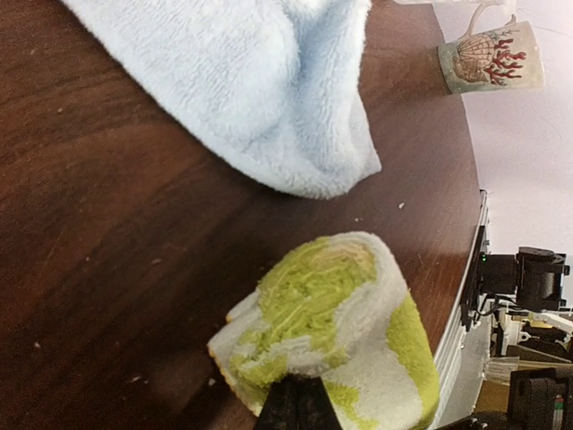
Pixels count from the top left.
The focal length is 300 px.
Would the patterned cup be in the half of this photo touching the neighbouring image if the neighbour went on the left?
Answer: no
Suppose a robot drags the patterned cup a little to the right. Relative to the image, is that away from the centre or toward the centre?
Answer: away from the centre
